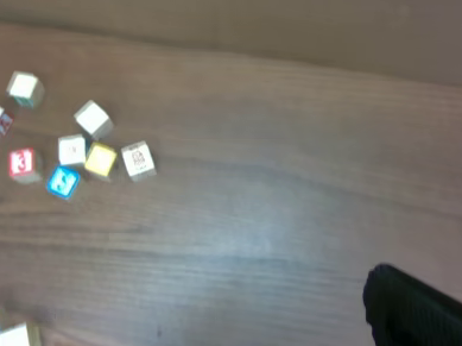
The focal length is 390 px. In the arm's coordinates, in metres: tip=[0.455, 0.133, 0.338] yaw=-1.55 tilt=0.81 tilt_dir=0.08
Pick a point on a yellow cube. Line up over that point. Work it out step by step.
Yellow cube: pixel (102, 155)
Where the gripper would land: (203, 291)
Error right in the picture ~ -0.115 m
Error up in the picture ~ 0.147 m
Picture right, in the arm's axes = (cos(yaw), sin(yaw)) = (cos(-1.55), sin(-1.55)) = (0.021, -1.000)
Picture up, in the arm's axes = (-sin(yaw), cos(yaw)) = (1.000, 0.021)
Move = error right * picture right + error up * picture up = -0.115 * (0.021, -1.000) + 0.147 * (1.000, 0.021) = (0.145, 0.118) m
Goal = tip + move = (0.455, 0.133) + (0.145, 0.118) = (0.600, 0.251) m
Distance to move = sqrt(0.145**2 + 0.118**2) = 0.187 m
Lined up already (within 0.02 m)? 0.187 >= 0.02, so no
